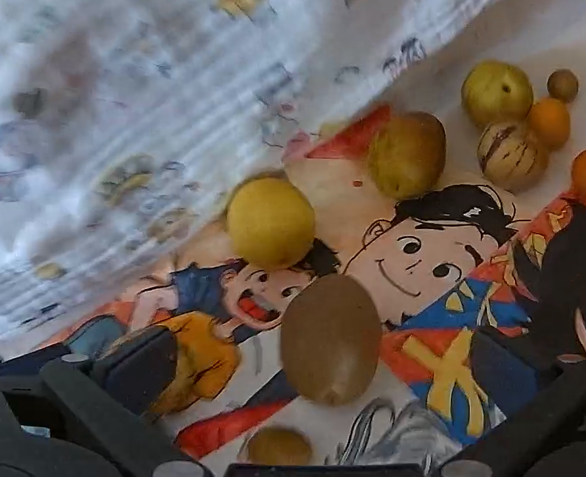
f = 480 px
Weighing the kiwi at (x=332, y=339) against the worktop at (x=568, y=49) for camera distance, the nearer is the kiwi.
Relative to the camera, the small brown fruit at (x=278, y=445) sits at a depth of 22 centimeters.
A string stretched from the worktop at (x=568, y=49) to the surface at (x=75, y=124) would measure 41 centimeters.
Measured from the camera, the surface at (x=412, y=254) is 30 centimeters away.
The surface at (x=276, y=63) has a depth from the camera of 27 centimeters.
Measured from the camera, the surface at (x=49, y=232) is 27 centimeters away.
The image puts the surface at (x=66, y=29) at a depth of 21 centimeters.
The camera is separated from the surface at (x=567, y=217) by 27 centimeters.
